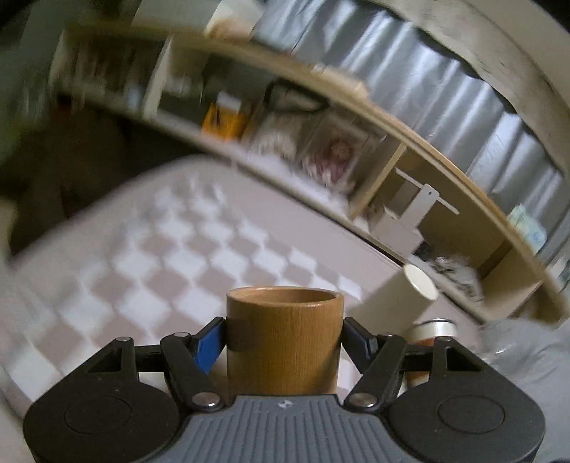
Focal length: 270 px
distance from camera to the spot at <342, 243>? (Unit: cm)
60
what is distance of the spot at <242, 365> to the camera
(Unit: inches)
5
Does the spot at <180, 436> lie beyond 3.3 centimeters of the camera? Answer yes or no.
Yes
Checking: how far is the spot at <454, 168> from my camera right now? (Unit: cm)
53
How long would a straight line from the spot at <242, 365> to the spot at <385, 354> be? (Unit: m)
0.07
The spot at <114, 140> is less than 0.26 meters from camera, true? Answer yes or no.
No
